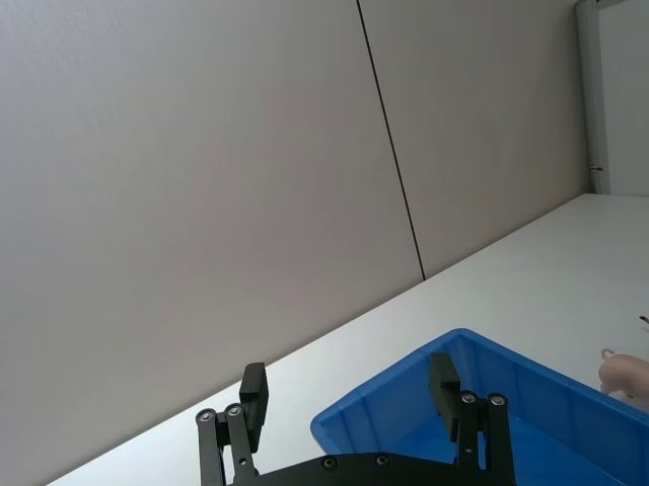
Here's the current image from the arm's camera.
pixel column 498, row 182 range from camera = 69 cm
camera range to pixel column 339, row 185 = 56 cm
deeper object, pixel column 84, row 412 vs pixel column 437, row 253 = Pixel column 437, row 253
depth to pixel column 216, row 201 = 49 cm
pixel column 129, row 441 camera distance = 47 cm
